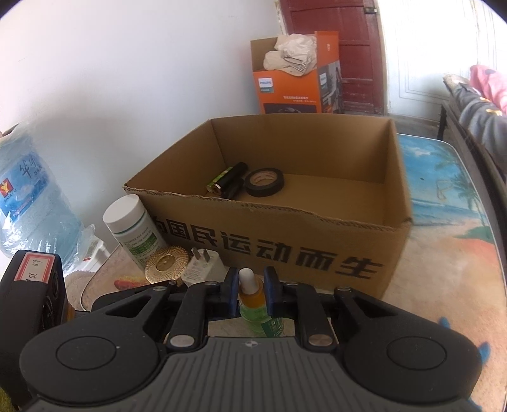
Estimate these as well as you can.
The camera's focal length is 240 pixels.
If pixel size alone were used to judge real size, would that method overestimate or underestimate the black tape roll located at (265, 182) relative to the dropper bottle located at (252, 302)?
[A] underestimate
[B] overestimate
[A]
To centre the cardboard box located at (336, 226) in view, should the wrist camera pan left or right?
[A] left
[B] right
[B]
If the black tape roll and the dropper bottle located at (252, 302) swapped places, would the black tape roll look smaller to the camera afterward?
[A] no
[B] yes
[A]
